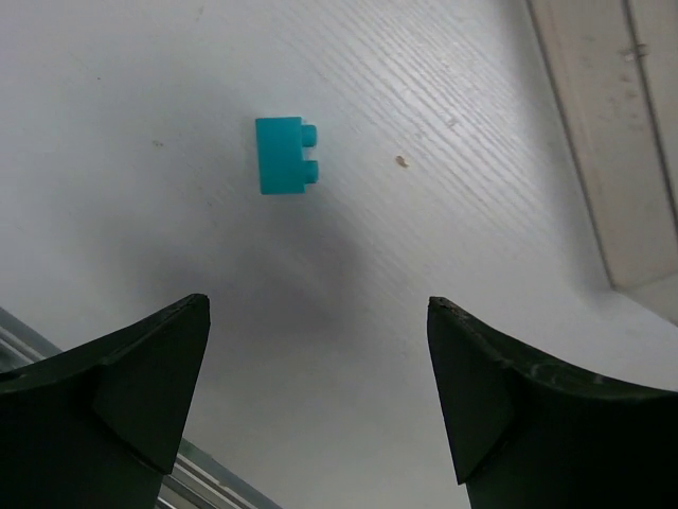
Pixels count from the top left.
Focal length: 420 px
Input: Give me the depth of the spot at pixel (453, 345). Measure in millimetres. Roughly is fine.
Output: about 116 mm
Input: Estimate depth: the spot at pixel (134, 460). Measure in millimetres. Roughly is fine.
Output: about 94 mm
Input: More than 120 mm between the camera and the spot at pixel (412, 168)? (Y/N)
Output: Y
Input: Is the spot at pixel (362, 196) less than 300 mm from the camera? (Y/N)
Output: Y
